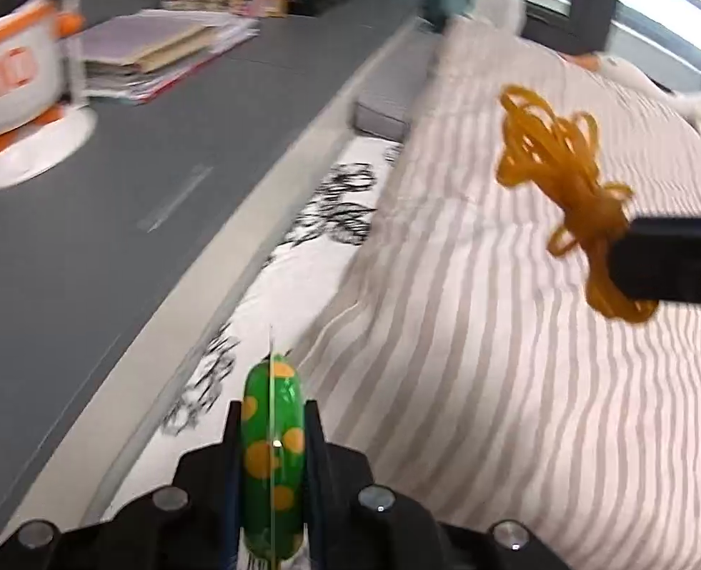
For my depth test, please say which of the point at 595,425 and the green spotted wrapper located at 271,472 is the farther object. point at 595,425
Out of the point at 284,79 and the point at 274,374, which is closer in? point at 274,374
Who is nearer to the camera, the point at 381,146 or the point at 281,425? point at 281,425
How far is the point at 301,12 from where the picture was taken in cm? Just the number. 75.2
